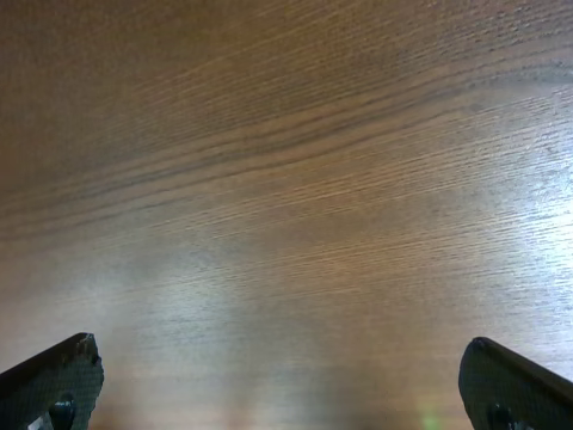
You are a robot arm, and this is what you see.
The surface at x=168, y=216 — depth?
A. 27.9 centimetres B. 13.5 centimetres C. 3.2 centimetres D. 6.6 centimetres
A
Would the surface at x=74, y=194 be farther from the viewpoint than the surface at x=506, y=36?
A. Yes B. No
A
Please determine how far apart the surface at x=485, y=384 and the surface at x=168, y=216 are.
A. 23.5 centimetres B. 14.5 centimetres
A
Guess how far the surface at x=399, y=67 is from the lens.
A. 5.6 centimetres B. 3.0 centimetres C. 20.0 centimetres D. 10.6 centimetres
C
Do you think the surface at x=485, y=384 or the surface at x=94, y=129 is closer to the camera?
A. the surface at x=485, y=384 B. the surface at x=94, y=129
A
